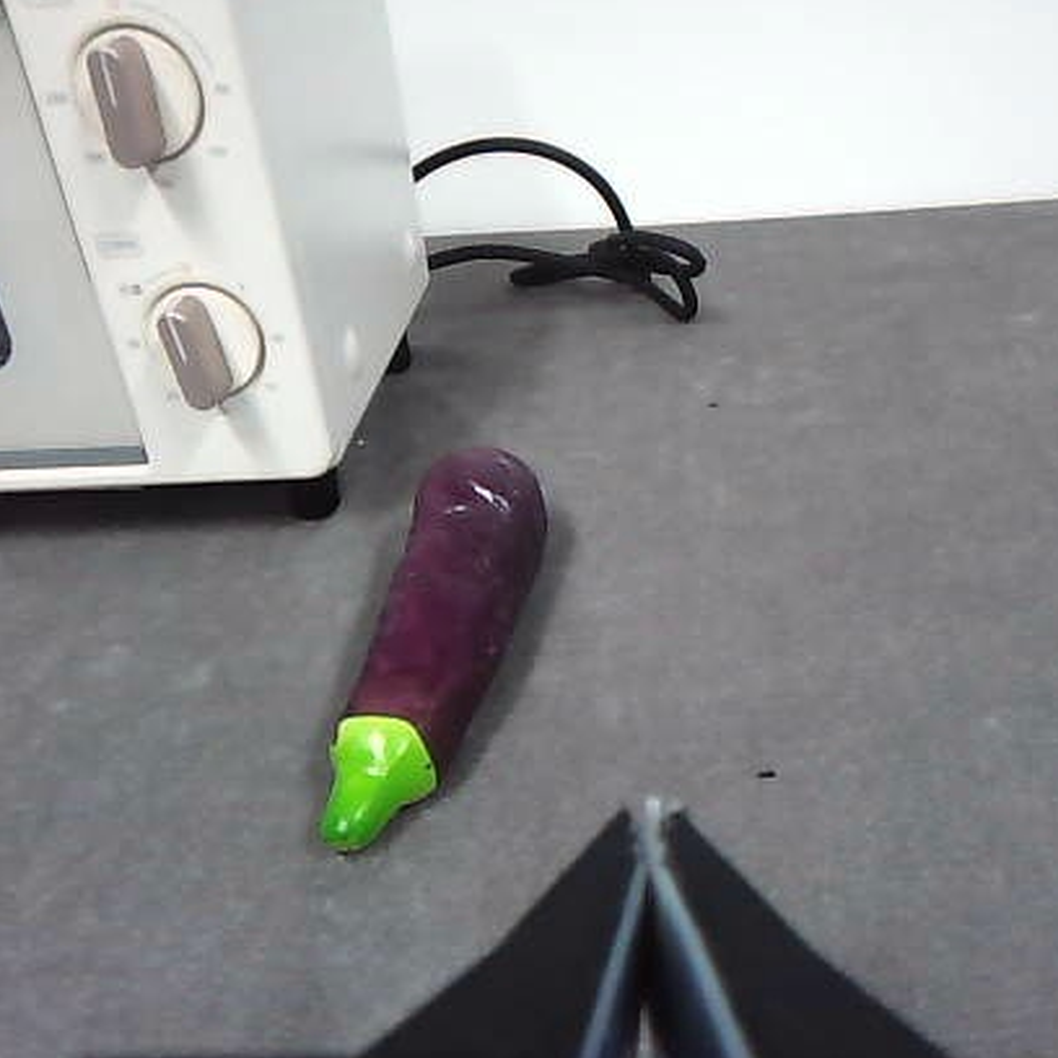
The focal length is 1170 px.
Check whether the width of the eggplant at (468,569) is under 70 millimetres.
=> Yes
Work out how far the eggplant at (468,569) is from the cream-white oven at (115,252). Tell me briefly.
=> Best guess: 151 millimetres.
